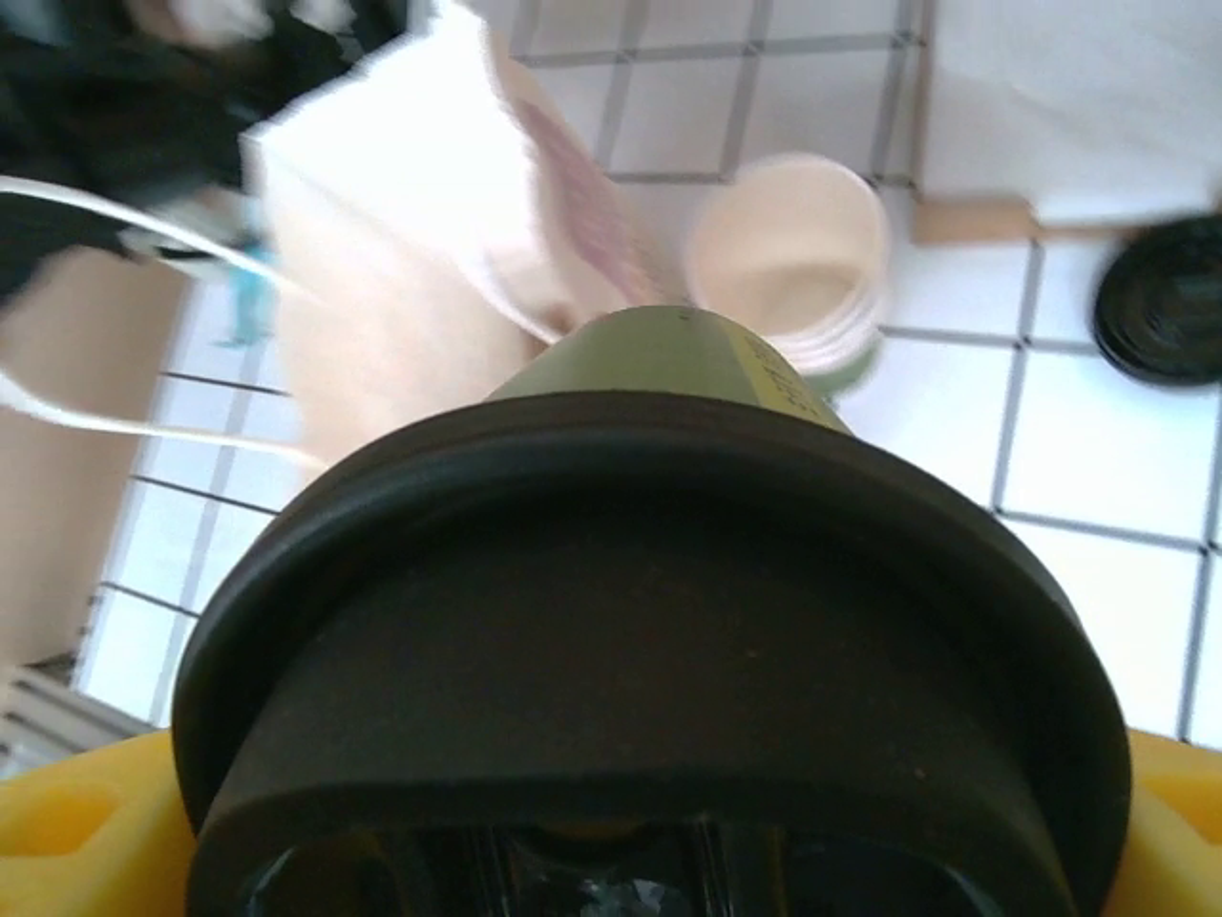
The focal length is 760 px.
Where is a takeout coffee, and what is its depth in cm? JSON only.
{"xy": [650, 554], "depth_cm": 5.4}
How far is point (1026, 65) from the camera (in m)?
0.42
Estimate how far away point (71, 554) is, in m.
0.72
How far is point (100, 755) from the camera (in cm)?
7.5
